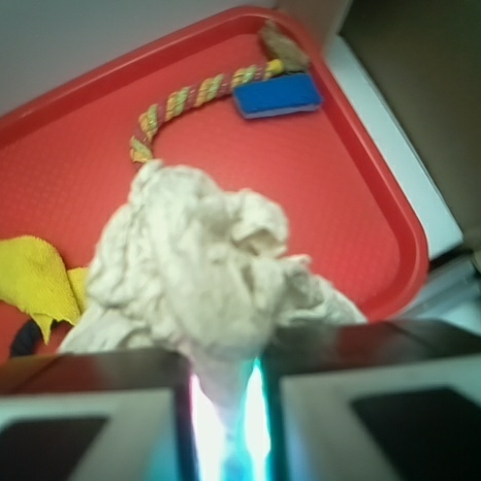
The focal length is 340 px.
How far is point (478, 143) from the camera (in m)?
0.246
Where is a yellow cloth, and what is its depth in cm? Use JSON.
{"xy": [21, 273], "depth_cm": 26.4}
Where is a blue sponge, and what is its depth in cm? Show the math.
Position in the image: (282, 95)
Edges: (237, 102), (317, 90)
Apparent span = √((317 − 237)² + (102 − 90)²) = 81 px
True span ≈ 7.0 cm
Distance = focal length × true span ÷ apparent span = 340 × 7.0 ÷ 81 = 29.4 cm
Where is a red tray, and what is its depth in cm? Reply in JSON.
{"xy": [45, 172], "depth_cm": 29.5}
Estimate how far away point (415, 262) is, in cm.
27.2
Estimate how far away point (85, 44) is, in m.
0.271
